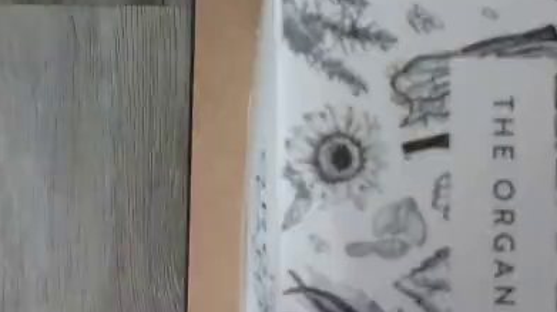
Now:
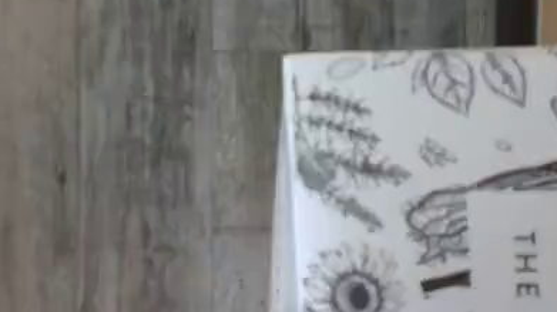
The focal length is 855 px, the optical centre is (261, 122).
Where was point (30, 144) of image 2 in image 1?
out of view
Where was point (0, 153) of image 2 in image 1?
out of view
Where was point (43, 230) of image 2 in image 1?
out of view
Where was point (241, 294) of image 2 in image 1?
out of view
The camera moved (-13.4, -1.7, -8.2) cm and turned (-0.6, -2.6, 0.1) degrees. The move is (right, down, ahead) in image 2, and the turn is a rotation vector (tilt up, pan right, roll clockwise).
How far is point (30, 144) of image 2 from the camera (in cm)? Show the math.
Match in image 1: out of view, so can't triangulate
Depth by eye ~ 46.1 cm
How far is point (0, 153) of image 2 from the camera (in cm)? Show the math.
Match in image 1: out of view, so can't triangulate
Depth by eye ~ 46.1 cm
